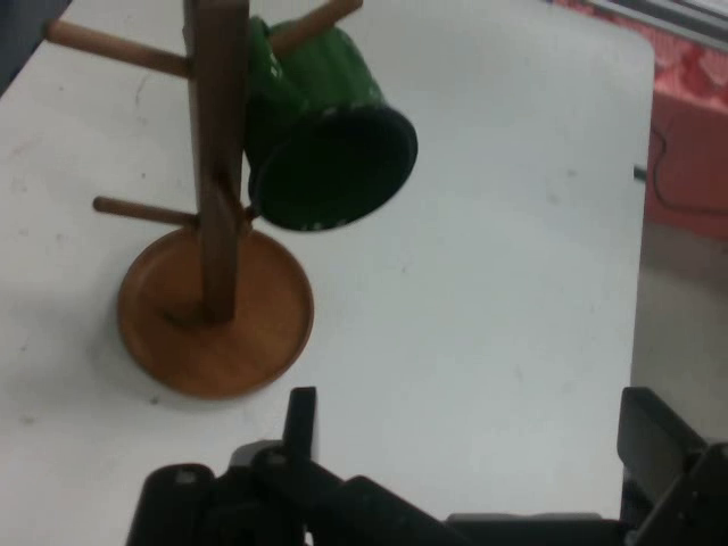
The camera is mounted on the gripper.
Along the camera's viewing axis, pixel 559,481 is 54.2 cm out.
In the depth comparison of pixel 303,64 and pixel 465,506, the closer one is pixel 303,64.
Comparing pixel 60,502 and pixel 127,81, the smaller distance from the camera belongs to pixel 60,502.
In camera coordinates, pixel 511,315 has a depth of 60.3 cm.
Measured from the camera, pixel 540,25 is 78.3 cm away.
